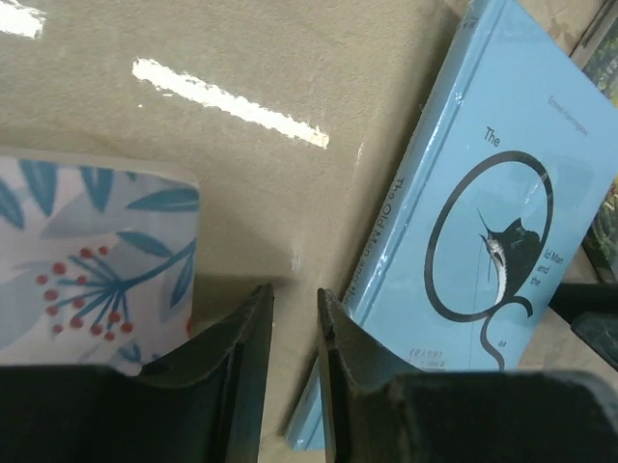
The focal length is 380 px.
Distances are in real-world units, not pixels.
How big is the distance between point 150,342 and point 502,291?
181 mm

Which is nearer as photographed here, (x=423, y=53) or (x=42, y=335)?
(x=42, y=335)

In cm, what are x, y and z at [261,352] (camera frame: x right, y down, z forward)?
(-1.8, 3.9, 12.4)

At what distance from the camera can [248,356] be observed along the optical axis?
0.323ft

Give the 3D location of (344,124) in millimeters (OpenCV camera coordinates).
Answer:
(12, -45, 153)

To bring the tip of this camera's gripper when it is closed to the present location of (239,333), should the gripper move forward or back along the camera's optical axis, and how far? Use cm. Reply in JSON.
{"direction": "back", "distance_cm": 5.2}

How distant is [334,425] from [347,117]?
117 mm

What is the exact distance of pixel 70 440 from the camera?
0.106 ft

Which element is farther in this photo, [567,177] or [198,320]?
[567,177]

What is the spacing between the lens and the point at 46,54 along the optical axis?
0.333 ft

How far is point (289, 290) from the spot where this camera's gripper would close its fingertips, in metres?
0.013

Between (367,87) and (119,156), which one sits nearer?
(119,156)

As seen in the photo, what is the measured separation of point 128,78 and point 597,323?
243mm

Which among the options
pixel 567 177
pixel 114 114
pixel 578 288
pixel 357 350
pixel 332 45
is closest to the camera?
pixel 357 350

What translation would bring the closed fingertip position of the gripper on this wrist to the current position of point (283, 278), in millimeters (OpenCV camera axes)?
(-5, -6, 10)

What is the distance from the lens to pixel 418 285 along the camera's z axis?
17.3 cm

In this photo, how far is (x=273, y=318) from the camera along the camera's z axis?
16.1 centimetres

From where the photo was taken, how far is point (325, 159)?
0.503 feet

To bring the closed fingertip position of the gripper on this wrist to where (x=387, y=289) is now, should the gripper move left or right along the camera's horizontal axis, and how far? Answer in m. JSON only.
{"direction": "right", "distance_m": 0.040}

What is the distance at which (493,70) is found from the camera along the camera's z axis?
152 mm

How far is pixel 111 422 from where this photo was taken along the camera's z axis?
0.039 m

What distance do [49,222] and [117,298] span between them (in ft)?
0.082

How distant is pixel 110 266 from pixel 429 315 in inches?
5.63

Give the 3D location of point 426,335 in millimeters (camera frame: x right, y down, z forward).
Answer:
(55, 50, 187)

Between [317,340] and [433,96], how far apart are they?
0.118 meters

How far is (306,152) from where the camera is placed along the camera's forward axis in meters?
0.148

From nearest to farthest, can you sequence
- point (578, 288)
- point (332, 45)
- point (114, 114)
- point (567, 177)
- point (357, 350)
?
point (357, 350) < point (114, 114) < point (332, 45) < point (567, 177) < point (578, 288)
